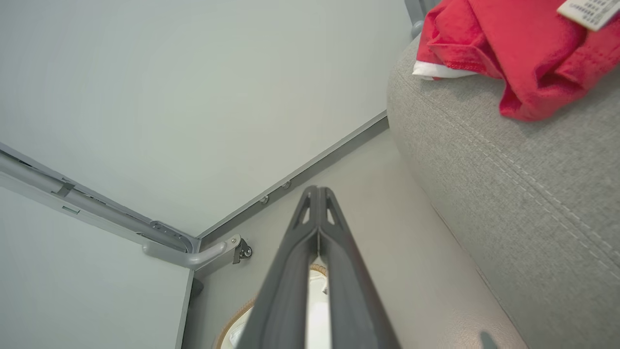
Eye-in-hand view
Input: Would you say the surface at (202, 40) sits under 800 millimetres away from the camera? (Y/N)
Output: Y
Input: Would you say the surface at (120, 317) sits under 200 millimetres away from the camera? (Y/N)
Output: N
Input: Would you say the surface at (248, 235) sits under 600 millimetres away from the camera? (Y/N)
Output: N
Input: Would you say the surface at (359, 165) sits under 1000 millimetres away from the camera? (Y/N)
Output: Y
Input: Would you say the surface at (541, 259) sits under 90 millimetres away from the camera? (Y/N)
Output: N
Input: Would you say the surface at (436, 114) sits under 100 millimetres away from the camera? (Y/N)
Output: N
